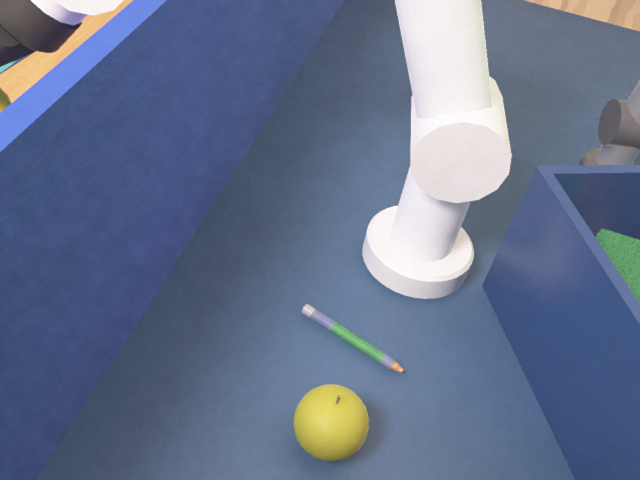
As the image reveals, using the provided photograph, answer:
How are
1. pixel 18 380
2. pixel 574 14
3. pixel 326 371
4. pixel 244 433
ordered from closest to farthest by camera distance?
pixel 18 380
pixel 244 433
pixel 326 371
pixel 574 14

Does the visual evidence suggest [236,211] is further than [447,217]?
Yes

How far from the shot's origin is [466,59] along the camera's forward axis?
0.60 m

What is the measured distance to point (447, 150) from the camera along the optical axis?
0.64 m

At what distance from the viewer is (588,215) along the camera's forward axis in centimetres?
72.8

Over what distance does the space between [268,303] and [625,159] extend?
1.671 feet

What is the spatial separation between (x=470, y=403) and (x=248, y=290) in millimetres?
247

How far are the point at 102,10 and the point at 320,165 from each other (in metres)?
0.36

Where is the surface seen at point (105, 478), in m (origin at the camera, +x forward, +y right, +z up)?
(0.573, -0.172, -0.191)

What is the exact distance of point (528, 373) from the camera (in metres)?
0.71

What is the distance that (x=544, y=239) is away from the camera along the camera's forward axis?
2.200 feet

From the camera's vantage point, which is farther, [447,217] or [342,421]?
[447,217]

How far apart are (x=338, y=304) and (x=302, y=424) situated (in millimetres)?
182

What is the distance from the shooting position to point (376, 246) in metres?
0.76

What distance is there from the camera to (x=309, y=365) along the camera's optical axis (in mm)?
682

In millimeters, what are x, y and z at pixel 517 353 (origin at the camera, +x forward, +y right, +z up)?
(726, 200, -115)

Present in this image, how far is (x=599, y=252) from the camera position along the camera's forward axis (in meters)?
0.60
